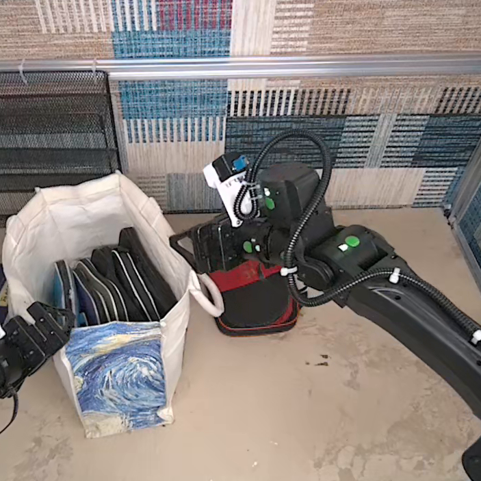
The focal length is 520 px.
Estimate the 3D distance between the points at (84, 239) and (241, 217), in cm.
40.8
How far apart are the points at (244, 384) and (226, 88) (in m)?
0.57
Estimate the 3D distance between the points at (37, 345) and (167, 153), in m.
0.63
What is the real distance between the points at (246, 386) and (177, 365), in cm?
18.8
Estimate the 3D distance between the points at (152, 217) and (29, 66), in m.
0.38
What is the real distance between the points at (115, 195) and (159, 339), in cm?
30.4
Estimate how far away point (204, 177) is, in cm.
69.2
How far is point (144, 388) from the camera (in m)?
0.83
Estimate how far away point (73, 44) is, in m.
0.94
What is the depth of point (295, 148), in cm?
113.7
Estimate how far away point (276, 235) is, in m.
0.64
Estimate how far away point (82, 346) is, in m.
0.72
